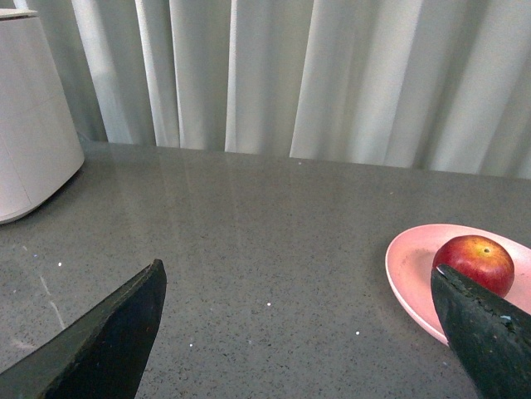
Estimate the distance from the fingertips to the plate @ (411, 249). Reply in plain English.

Estimated at 16.2 inches.

How far left or right should I steer the arm to line up with the apple? Reply in plain English.

8.8 inches right.

Approach-axis distance from fingertips to the apple, please. Reply in plain English.

8.0 inches.

